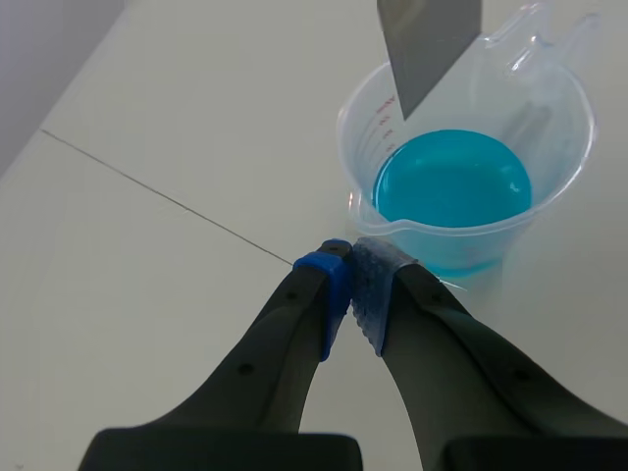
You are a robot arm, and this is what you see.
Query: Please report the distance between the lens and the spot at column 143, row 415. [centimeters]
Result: Its depth is about 23.9 cm.
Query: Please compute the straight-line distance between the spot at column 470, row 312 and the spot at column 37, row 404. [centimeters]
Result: About 29.0 cm apart.
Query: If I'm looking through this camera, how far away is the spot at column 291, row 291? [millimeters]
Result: 91 mm from the camera.
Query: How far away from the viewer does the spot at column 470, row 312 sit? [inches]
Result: Estimated at 8.1 in.
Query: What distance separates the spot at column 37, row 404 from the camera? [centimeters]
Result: I'd estimate 26.3 cm.
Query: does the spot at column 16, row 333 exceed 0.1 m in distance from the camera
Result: yes
